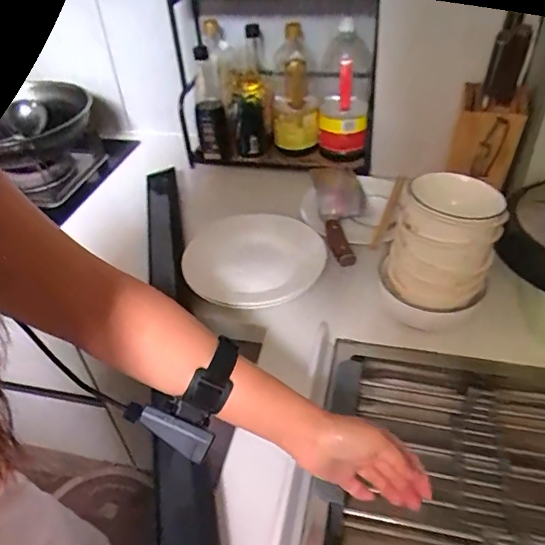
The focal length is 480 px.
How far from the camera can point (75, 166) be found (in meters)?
1.110

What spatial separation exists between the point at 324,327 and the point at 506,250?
0.257 m

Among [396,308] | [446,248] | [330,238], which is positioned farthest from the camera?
[330,238]

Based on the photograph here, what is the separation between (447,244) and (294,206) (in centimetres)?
40.1

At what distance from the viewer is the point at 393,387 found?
2.201 ft

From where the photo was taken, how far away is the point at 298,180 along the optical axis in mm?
958

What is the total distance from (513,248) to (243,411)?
36.7 centimetres

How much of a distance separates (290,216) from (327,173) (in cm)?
21.1

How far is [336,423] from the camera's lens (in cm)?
43.6

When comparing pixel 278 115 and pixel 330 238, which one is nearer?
pixel 330 238

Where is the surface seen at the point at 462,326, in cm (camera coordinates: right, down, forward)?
(24.7, 7.0, 63.1)

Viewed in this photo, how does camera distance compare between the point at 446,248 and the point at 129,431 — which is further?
the point at 129,431

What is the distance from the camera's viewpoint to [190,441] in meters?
0.425

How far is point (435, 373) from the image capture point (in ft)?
2.151

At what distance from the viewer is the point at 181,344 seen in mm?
412

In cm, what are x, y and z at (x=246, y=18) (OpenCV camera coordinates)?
(-5.2, -51.6, 98.4)

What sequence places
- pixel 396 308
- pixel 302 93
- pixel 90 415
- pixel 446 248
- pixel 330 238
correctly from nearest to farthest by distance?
1. pixel 446 248
2. pixel 396 308
3. pixel 330 238
4. pixel 302 93
5. pixel 90 415

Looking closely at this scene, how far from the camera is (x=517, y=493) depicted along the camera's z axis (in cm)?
58.5

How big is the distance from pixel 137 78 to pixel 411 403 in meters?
0.900

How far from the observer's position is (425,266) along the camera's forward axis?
60.3 cm

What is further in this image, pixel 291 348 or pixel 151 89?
pixel 151 89

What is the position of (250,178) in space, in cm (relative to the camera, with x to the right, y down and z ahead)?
(-4.7, -19.6, 101.4)

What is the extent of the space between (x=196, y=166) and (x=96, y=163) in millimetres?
238
